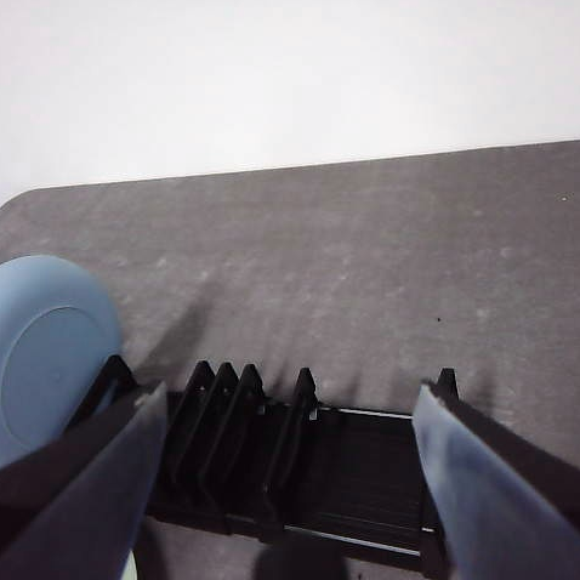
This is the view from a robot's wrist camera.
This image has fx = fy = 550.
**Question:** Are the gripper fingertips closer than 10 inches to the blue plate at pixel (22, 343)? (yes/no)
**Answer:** no

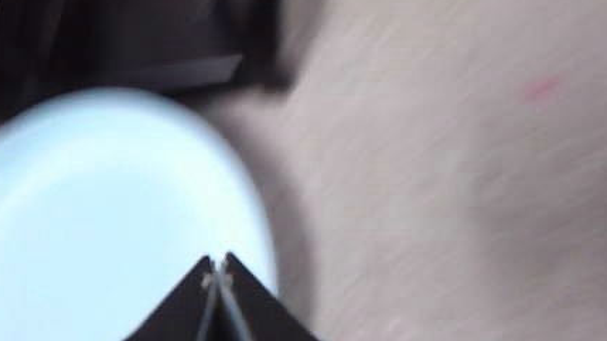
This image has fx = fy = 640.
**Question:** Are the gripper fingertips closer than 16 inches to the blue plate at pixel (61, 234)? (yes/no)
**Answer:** yes

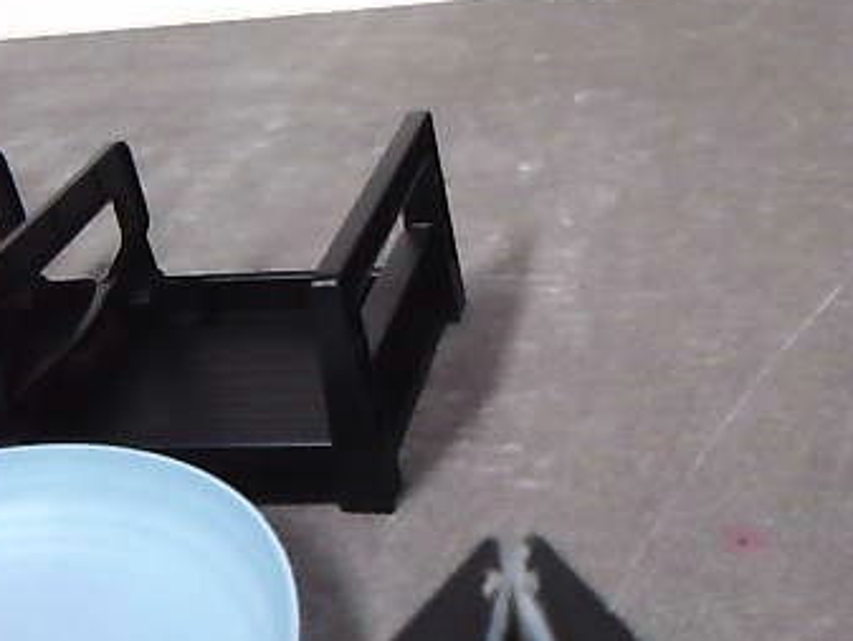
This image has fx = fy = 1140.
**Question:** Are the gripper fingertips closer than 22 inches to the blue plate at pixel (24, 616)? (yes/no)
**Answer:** yes

